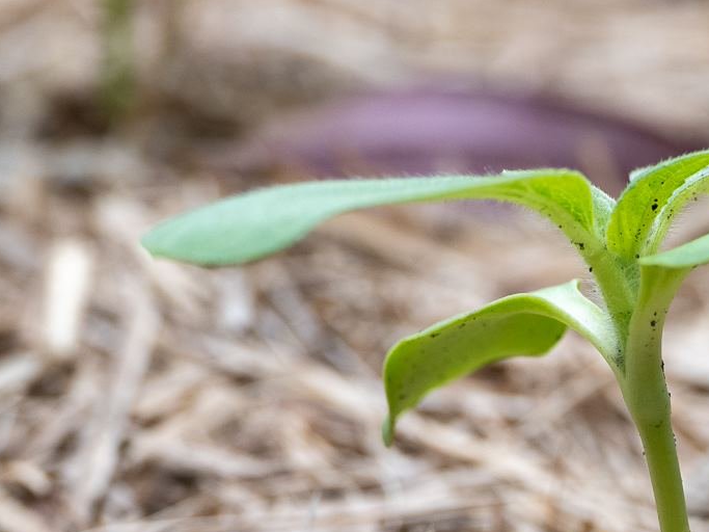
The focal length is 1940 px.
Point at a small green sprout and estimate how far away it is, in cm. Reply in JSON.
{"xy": [624, 297], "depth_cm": 17.4}
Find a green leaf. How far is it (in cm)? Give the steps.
Position in the image: (328, 200)
Opposite edges: (145, 238), (592, 187)
Span in pixels = √((592 - 145)² + (238 - 187)²) = 450 px
True span ≈ 3.8 cm
Distance = focal length × true span / span in pixels = 1940 × 3.8 / 450 = 16.4 cm
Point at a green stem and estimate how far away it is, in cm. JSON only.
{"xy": [671, 523], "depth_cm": 17.4}
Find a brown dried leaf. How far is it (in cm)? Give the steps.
Position in the image: (458, 133)
Opposite edges: (262, 133), (700, 142)
Span in pixels = √((700 - 262)² + (142 - 133)²) = 438 px
True span ≈ 6.7 cm
Distance = focal length × true span / span in pixels = 1940 × 6.7 / 438 = 29.7 cm
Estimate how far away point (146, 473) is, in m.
0.233
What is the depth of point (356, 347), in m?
0.260
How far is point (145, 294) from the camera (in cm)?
26.4
